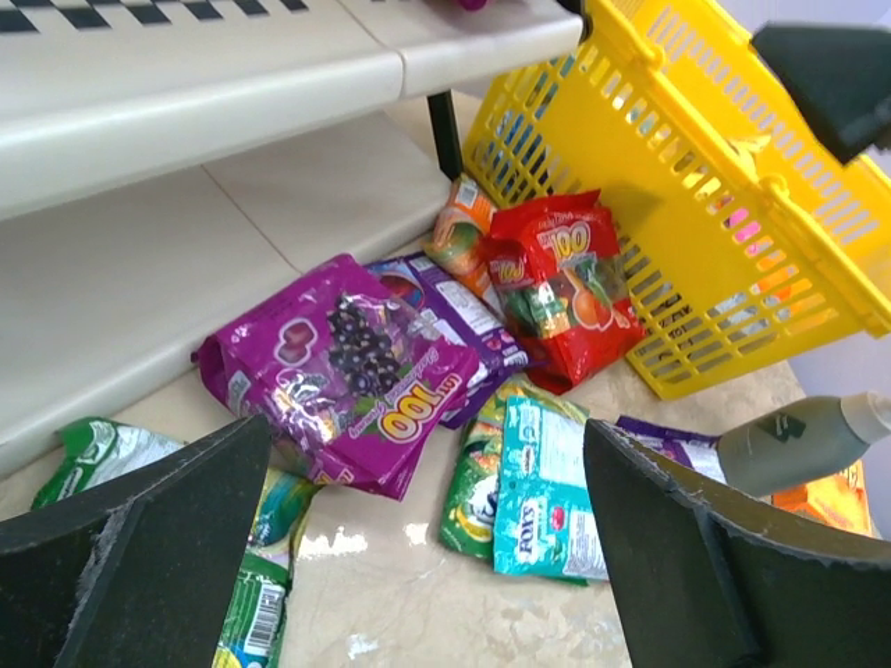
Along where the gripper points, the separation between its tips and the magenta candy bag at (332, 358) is 6.0 inches.
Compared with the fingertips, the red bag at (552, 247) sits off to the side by 4.0 inches to the right.
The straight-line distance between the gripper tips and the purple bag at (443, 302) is 13.1 inches.
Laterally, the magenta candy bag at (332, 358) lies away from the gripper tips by 2.9 inches to the left.
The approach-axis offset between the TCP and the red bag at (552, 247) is 12.5 inches.
